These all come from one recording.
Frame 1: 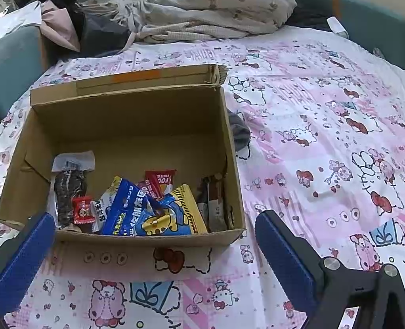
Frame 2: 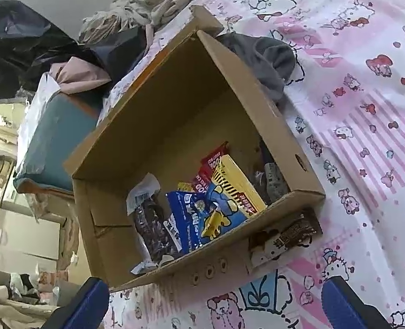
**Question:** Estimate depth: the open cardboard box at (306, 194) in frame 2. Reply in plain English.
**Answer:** The depth is 17.8 centimetres.

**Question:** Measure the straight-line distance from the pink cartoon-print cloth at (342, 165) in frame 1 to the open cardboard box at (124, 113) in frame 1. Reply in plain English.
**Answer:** Approximately 35.8 centimetres.

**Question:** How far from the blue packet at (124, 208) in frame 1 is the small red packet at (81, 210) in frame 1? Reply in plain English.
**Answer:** Roughly 7.0 centimetres in a straight line.

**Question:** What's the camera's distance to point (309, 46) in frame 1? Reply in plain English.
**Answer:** That's 81.3 centimetres.

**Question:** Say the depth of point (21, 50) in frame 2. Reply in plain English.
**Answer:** 91.4 centimetres, roughly.

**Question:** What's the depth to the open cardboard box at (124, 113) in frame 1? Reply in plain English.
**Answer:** 33.0 centimetres, roughly.

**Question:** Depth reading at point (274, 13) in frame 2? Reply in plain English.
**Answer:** About 38.1 centimetres from the camera.

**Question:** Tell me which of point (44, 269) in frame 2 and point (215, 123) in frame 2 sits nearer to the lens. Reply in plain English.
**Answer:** Should be point (215, 123) in frame 2.

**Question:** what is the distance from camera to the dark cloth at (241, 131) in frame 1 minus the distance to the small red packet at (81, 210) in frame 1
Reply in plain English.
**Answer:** Roughly 12.4 centimetres farther from the camera.

